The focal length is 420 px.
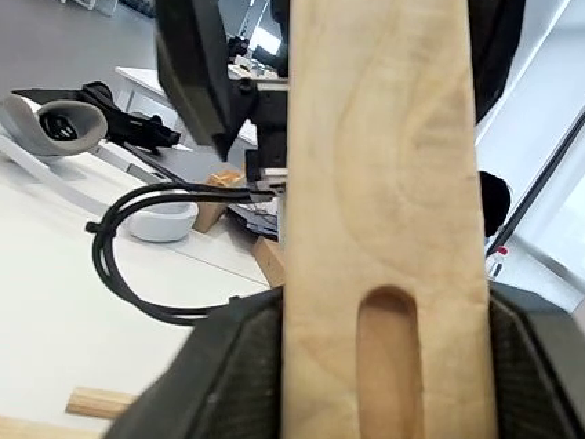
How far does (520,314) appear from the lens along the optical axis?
0.063 m

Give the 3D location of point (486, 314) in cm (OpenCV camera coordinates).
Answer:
(3.6, 1.8, 7.3)

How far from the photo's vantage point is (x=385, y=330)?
76 millimetres

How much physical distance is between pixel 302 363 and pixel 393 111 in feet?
0.182

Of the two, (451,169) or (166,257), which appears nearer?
(451,169)

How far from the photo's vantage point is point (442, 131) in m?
0.087

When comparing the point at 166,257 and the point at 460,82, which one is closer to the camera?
the point at 460,82

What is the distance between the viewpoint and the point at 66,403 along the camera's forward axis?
408mm

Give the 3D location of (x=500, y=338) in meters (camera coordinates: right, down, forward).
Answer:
(0.037, 0.021, 0.068)

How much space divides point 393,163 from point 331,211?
0.016 meters

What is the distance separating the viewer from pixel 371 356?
7.4cm

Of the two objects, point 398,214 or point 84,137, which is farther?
point 84,137

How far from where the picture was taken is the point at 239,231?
35.37 inches

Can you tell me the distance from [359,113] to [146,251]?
0.640 metres

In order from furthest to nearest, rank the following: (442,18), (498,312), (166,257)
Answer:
(166,257) → (442,18) → (498,312)

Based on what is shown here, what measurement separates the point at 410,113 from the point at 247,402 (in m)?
0.065

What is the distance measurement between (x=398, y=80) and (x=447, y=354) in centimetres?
5.9

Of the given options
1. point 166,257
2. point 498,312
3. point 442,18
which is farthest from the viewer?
point 166,257

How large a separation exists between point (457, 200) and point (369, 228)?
19 millimetres

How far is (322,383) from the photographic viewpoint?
0.239 feet

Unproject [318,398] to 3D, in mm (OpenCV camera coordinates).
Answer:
(4, 32, 72)

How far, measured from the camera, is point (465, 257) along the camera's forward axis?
0.077m

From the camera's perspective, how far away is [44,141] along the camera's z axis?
28.80 inches
